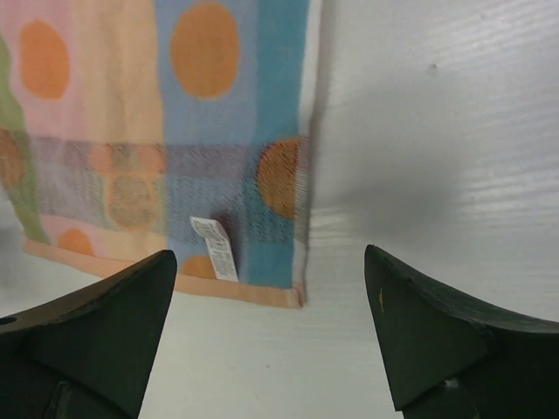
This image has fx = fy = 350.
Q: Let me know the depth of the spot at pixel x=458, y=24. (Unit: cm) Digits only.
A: 14.0
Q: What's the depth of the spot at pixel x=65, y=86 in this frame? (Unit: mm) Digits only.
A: 218
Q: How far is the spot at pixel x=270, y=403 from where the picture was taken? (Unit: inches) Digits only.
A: 9.5
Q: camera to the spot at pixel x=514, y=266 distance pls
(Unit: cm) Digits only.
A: 16.2
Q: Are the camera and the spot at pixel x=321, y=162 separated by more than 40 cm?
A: No.
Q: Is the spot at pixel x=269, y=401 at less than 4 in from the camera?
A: No.
